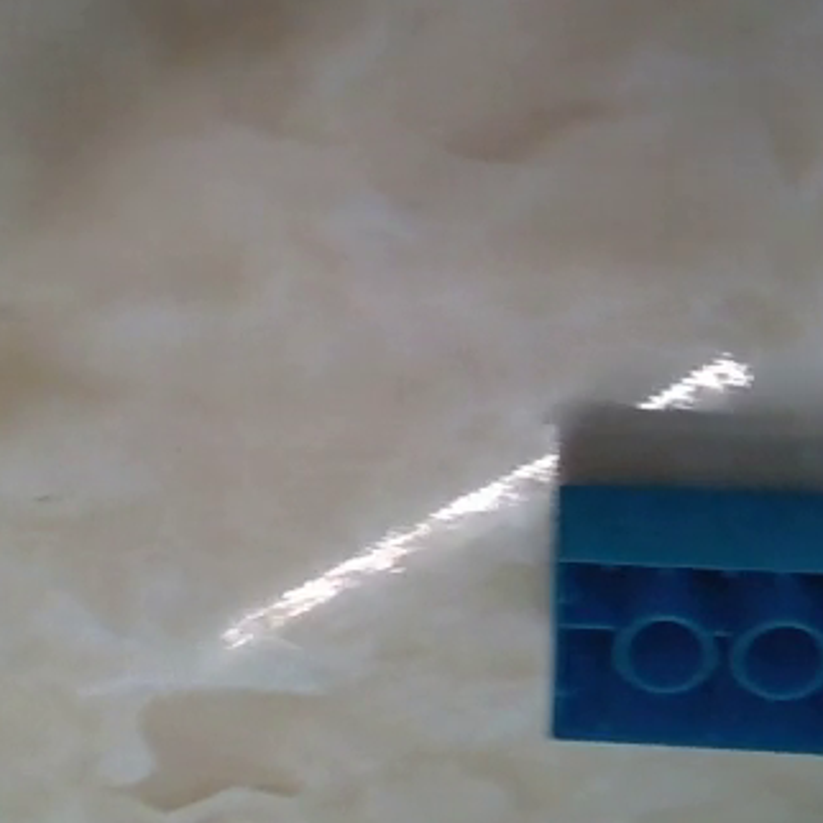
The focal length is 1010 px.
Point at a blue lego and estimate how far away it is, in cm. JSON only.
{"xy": [734, 619], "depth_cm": 13.8}
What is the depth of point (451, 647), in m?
0.170
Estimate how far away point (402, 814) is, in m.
0.184
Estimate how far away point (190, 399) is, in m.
0.160
